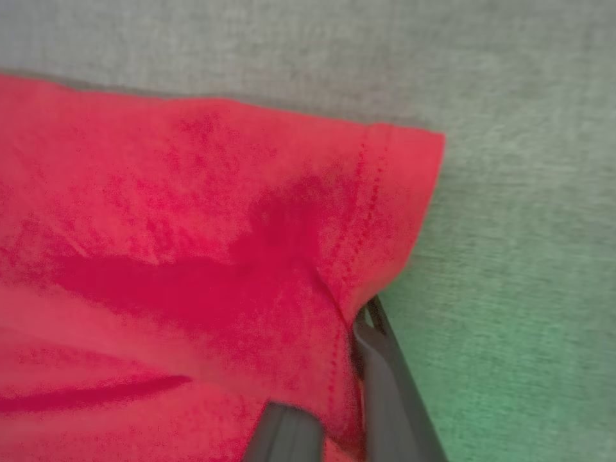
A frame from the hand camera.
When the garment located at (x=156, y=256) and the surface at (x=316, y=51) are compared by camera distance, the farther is the garment located at (x=156, y=256).
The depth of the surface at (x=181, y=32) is 9.2 cm.
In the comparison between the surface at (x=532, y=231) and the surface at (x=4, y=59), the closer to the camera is the surface at (x=532, y=231).
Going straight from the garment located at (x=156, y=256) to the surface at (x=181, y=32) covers 6.7 cm.
